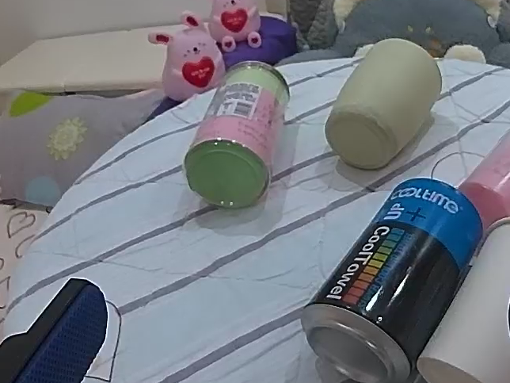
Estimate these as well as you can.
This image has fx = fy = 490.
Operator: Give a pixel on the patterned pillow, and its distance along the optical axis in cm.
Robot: <55, 136>, 106.7 centimetres
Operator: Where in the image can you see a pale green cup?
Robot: <383, 112>
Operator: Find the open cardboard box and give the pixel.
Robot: open cardboard box not visible
